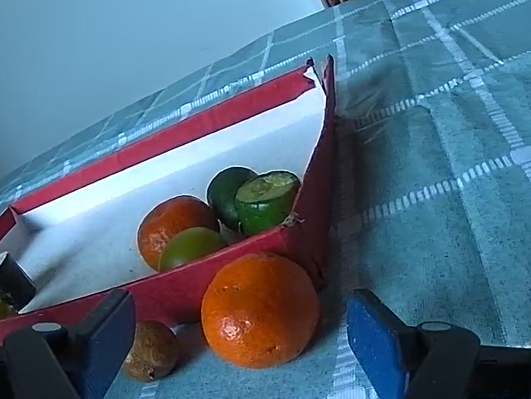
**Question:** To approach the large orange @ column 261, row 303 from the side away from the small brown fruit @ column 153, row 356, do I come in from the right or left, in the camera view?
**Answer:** right

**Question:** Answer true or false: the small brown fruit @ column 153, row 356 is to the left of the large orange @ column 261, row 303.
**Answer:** true

